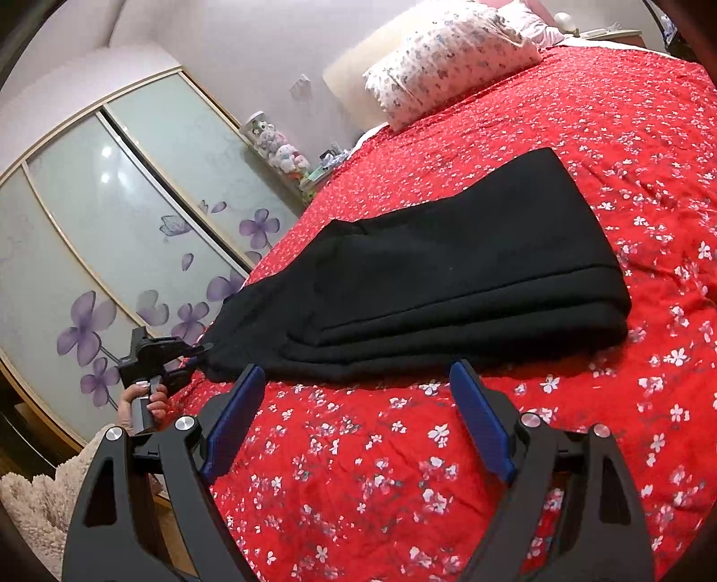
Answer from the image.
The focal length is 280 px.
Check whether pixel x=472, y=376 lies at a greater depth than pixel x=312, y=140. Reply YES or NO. NO
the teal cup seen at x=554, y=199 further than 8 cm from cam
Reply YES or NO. No teal cup in view
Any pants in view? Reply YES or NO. YES
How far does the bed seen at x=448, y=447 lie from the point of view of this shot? 9.9 cm
